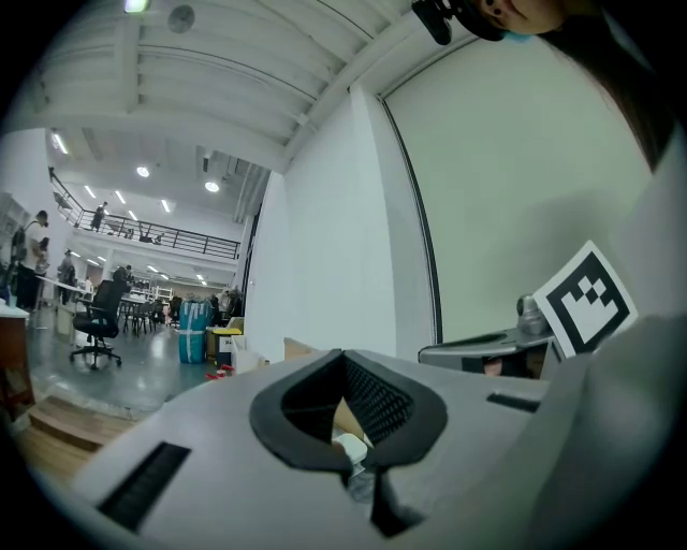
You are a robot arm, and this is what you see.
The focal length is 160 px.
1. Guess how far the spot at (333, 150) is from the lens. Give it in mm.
858 mm.
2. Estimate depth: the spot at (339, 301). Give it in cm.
54.4 cm.
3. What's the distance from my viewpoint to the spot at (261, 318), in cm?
140.5 cm.
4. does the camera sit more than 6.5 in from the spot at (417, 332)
Yep.
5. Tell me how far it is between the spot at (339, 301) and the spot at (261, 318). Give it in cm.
119.7 cm.
